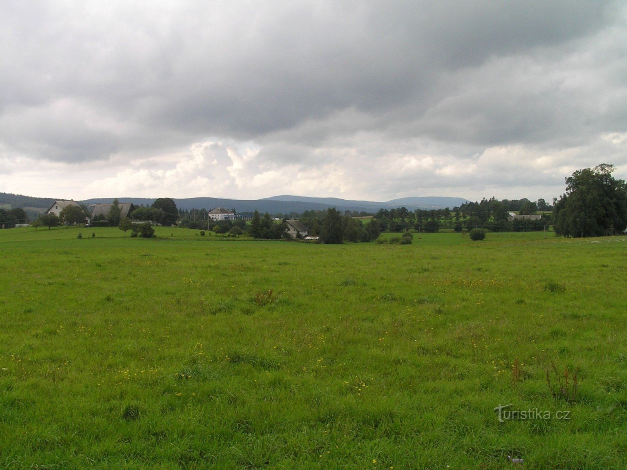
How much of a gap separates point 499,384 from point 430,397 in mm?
1422

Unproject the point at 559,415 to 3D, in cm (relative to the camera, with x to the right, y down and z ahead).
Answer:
(372, 273, 563)

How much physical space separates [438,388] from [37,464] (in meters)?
5.80

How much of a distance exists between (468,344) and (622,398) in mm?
2968

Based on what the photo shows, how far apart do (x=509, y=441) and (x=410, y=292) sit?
32.5 ft

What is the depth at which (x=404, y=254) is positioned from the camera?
1276 inches

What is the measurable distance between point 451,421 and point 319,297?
8667 millimetres

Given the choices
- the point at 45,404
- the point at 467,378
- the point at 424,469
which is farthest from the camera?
the point at 467,378

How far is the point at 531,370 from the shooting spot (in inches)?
278

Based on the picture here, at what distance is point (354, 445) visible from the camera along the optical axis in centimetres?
488

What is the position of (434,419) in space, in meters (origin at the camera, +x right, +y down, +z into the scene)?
(1.77, 2.70, 5.46)

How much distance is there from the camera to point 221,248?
1741 inches

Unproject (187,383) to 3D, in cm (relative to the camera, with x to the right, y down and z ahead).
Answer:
(-220, 259, 652)

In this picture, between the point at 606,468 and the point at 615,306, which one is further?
the point at 615,306

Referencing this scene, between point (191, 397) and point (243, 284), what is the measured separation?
10.6 metres

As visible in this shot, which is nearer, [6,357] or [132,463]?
[132,463]

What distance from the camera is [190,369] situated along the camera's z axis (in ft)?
23.1

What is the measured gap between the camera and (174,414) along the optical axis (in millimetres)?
5524

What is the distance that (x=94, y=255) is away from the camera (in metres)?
31.2

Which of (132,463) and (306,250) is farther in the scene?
(306,250)

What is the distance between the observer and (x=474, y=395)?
241 inches

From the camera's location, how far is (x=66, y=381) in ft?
21.5

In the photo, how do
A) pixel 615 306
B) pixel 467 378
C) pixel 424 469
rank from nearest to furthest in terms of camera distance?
1. pixel 424 469
2. pixel 467 378
3. pixel 615 306
